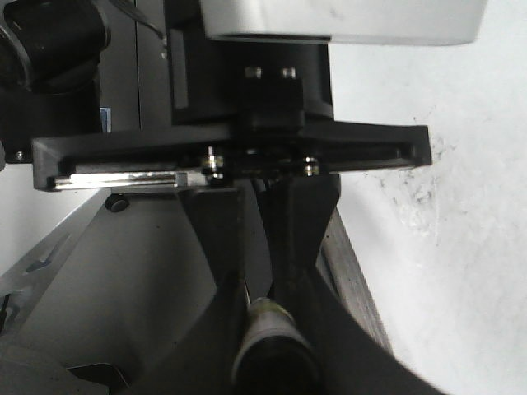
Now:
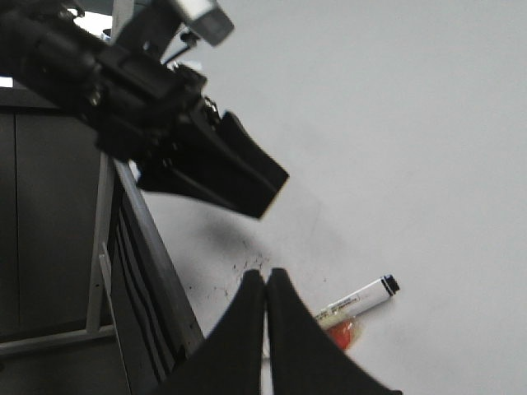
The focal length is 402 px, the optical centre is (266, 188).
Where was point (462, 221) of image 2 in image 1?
out of view
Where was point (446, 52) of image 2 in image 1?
out of view
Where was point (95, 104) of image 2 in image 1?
moved
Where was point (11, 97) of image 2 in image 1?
out of view
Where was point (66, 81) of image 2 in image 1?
moved
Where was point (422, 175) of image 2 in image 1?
out of view
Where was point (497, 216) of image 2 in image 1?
out of view
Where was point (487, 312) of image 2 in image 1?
out of view
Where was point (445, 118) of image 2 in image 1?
out of view
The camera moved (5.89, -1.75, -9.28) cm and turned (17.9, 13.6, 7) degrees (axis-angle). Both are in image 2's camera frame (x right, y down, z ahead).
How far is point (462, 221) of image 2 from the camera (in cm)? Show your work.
In image 1: out of view, so can't triangulate
Depth by eye ≈ 31.2 cm
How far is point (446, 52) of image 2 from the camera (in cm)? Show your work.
In image 1: out of view, so can't triangulate
Depth by eye ≈ 41.0 cm
